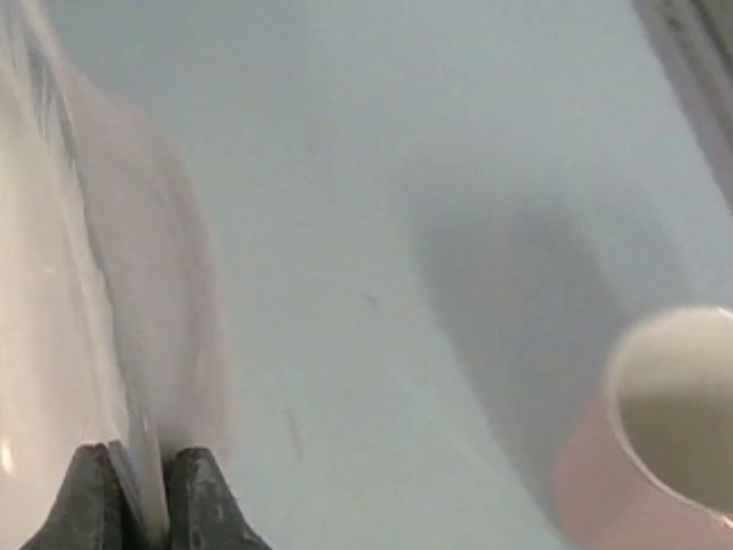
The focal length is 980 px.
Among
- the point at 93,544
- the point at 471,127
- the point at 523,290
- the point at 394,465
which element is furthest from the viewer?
the point at 471,127

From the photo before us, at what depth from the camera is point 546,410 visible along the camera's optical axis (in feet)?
1.593

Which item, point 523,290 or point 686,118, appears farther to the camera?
point 686,118

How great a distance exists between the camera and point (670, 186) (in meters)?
0.567

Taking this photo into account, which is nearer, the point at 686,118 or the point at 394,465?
the point at 394,465

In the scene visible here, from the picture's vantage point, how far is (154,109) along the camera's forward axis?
0.557 m

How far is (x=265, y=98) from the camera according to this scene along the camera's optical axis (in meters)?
0.570

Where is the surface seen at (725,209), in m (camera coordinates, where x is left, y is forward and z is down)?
(-0.181, 0.562, -0.032)

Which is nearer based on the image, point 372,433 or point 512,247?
point 372,433

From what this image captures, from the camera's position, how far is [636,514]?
0.369 m

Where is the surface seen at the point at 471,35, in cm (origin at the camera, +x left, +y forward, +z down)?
(-5.7, 61.1, -14.0)

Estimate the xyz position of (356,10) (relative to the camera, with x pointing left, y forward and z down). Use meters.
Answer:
(0.009, 0.613, -0.159)

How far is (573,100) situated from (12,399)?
1.462 ft

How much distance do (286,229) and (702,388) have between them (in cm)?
22.1

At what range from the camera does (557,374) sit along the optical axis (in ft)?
1.631

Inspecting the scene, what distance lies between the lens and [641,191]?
0.562 m

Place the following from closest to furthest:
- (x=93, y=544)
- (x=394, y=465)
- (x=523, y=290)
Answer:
1. (x=93, y=544)
2. (x=394, y=465)
3. (x=523, y=290)

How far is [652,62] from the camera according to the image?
2.013ft

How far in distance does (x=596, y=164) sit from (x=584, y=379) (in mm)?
132

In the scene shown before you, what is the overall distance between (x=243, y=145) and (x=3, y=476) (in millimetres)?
362

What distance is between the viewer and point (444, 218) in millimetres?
538

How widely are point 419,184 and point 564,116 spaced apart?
0.315 feet

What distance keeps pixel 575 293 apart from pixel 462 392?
83 millimetres
